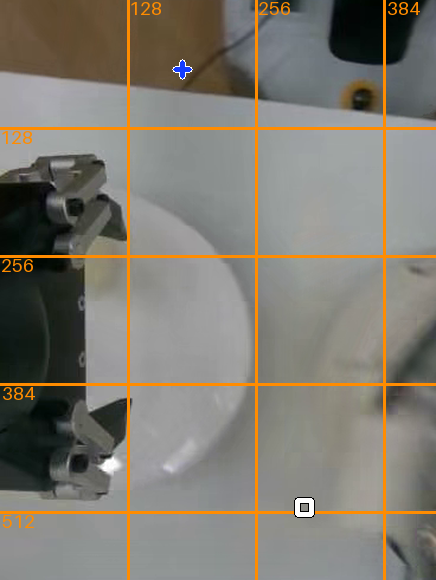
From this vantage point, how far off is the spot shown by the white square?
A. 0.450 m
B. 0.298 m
A. 0.450 m
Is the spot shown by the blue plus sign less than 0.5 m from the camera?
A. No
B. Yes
A. No
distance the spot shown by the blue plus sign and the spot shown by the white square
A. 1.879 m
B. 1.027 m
B. 1.027 m
